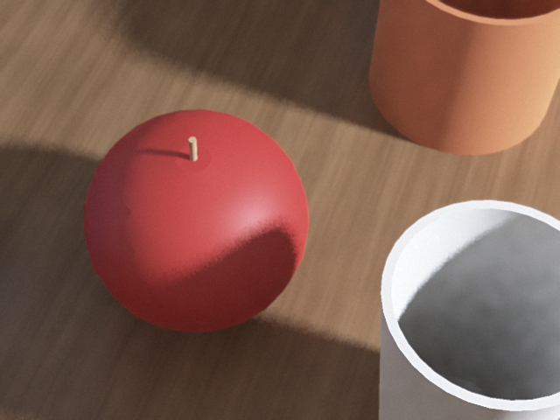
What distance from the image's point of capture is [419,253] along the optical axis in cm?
32.6

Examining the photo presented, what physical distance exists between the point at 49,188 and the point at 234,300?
4.72 inches

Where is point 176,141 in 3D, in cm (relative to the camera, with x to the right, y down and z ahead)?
(-3.6, -2.4, 36.3)

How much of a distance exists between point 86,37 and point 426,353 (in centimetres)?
22.4

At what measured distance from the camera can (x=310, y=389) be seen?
39.3 cm

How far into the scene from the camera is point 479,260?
1.120 feet

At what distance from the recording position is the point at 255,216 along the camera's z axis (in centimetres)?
35.5

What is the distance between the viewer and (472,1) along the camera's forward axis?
49.1cm

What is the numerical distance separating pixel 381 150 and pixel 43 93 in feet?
0.501

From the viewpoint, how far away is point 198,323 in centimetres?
36.9

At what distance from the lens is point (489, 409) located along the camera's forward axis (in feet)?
0.938

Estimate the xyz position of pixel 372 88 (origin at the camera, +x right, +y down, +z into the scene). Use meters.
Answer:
(0.042, -0.055, 0.474)

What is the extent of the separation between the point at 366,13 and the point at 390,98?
0.223 feet

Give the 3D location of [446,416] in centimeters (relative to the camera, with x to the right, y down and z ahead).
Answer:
(4.8, 5.9, 30.2)

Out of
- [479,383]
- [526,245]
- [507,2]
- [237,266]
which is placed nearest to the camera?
[526,245]

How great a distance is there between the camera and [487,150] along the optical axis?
458 millimetres

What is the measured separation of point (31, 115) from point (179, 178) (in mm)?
137

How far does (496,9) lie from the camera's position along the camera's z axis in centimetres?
49.0

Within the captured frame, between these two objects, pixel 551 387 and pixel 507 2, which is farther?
pixel 507 2

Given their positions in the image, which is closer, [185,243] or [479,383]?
[185,243]

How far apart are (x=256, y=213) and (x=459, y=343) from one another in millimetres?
89

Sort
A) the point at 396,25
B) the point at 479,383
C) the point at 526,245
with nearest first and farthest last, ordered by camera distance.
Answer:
1. the point at 526,245
2. the point at 479,383
3. the point at 396,25

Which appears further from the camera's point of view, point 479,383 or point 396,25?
point 396,25
